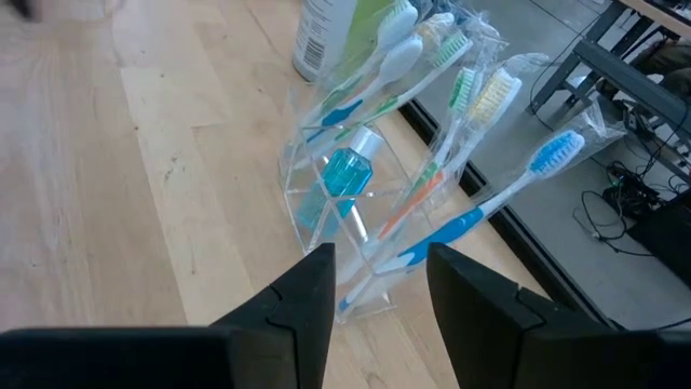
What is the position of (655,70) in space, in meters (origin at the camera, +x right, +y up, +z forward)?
(1.972, 0.803, 2.201)

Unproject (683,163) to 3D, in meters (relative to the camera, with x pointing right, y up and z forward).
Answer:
(1.961, 0.192, 2.008)

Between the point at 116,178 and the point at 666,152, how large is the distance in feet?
9.116

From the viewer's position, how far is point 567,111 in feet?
8.833

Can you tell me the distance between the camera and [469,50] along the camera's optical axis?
0.232 metres

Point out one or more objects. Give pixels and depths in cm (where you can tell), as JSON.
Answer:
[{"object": "blue toothpaste tube", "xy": [348, 172], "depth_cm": 26.9}, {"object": "cup", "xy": [356, 205]}]

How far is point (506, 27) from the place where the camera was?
327.2 centimetres

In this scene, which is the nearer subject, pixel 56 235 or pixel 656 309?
pixel 56 235

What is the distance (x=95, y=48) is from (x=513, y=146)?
218.9 cm

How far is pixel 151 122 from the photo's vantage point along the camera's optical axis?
322 millimetres

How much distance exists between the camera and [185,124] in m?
0.333

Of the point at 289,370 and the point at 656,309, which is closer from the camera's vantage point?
the point at 289,370

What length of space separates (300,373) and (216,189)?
0.259m

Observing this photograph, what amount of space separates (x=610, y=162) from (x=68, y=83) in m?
2.822

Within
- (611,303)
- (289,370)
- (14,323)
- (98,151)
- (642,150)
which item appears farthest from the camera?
(642,150)

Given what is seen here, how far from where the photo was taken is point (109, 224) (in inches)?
9.88

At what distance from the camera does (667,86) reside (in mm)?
1954

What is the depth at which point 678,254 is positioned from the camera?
174.6 centimetres
